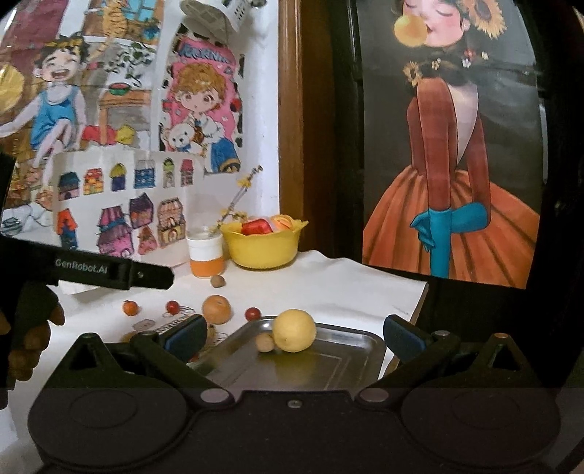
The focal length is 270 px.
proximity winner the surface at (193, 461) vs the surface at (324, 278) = The surface at (193, 461).
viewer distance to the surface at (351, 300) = 19.4 inches.
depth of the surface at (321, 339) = 14.5 inches.
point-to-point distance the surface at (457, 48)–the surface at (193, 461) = 39.5 inches.
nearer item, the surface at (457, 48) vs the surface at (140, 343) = The surface at (140, 343).
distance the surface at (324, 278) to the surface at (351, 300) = 4.5 inches.
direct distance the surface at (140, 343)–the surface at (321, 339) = 12.6 inches.
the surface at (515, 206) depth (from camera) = 24.1 inches.
